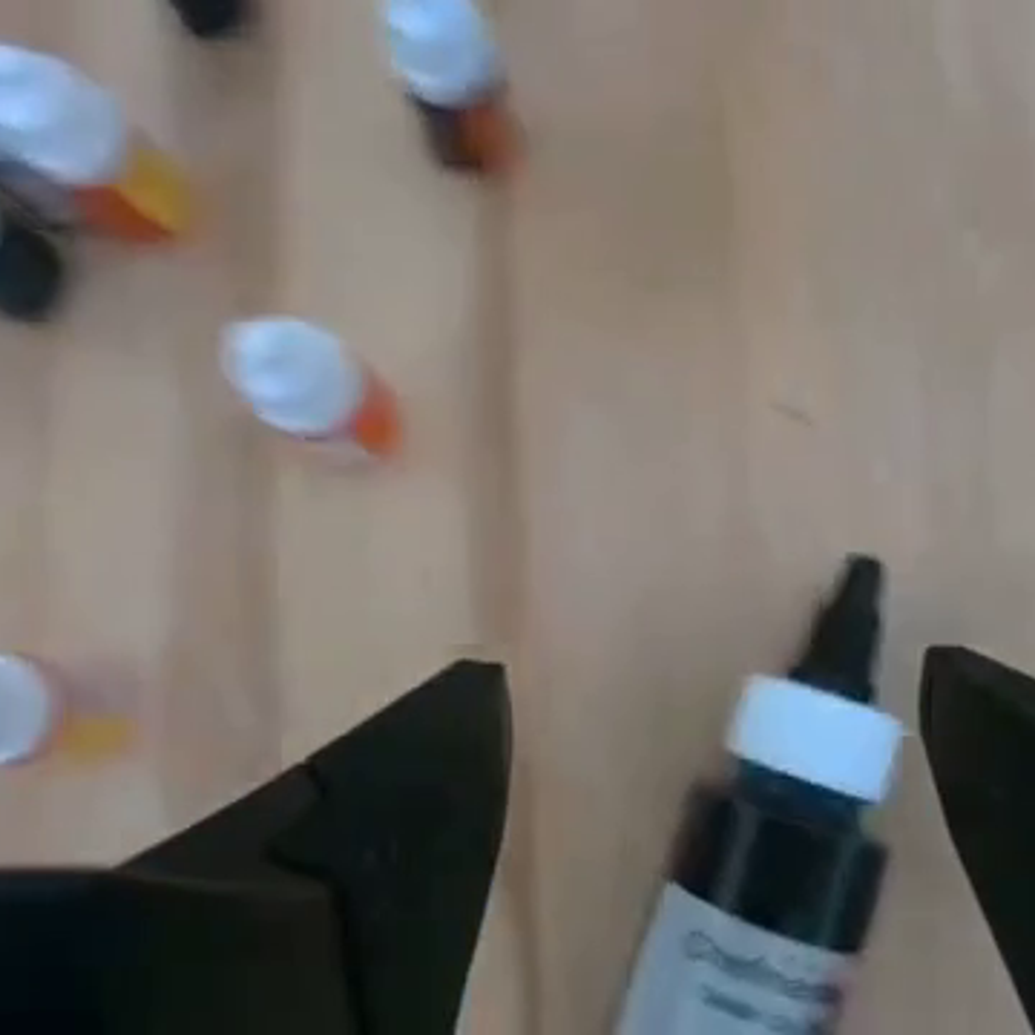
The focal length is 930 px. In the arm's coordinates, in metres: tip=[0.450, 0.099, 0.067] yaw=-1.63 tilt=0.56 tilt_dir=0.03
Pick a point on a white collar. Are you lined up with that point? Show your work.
White collar: at (817, 740)
Spot straight below the gripper: (708, 693)
Gap right in the image ≈ 0.018 m
Gap up in the image ≈ -0.009 m
Image right, in the arm's axes = (cos(yaw), sin(yaw)) = (cos(-1.63), sin(-1.63)) = (-0.059, -0.998)
Image up, in the arm's axes = (-sin(yaw), cos(yaw)) = (0.998, -0.059)
Move = gap right * image right + gap up * image up = 0.018 * (-0.059, -0.998) + (-0.009) * (0.998, -0.059) = (-0.010, -0.017) m
Target = tip + move = (0.450, 0.099) + (-0.010, -0.017) = (0.440, 0.082) m
Length of the move = sqrt((-0.010)^2 + (-0.017)^2) = 0.01972 m
Lined up (within 0.02 m)? 0.01972 < 0.02, so yes
